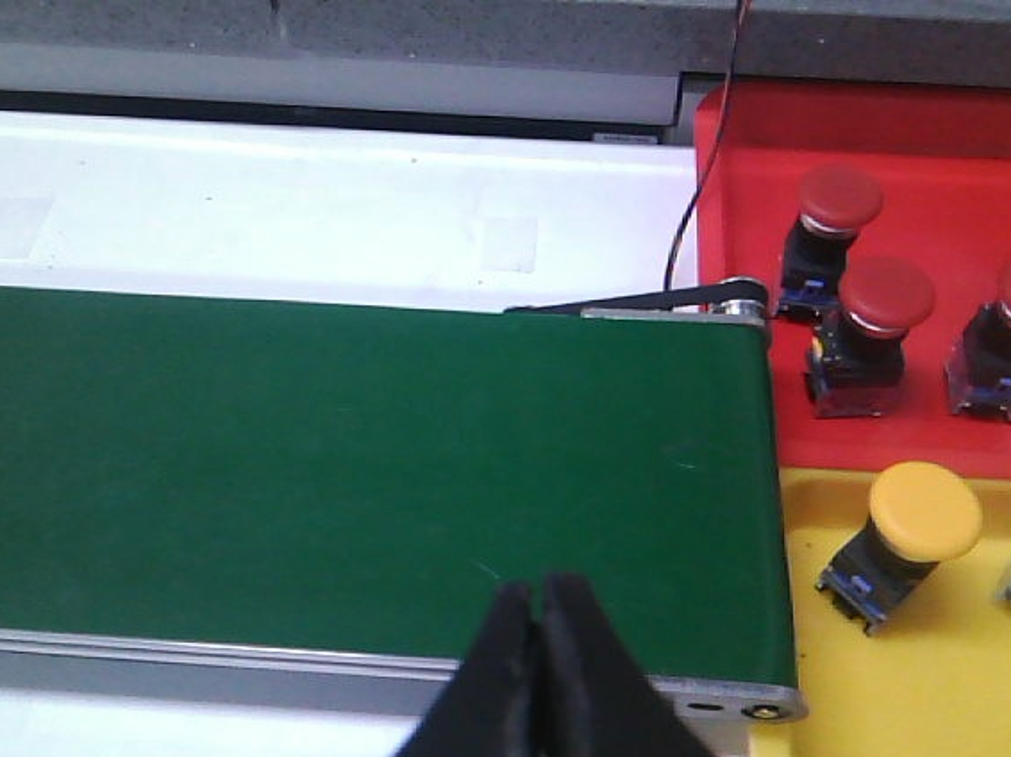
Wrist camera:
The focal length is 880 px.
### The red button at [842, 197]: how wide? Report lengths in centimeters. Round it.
3 cm

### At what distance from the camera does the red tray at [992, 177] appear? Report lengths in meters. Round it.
0.51 m

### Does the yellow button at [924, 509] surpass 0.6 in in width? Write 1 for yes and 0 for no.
1

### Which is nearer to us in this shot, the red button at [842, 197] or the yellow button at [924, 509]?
The yellow button

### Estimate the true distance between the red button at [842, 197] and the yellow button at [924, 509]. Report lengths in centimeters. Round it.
16 cm

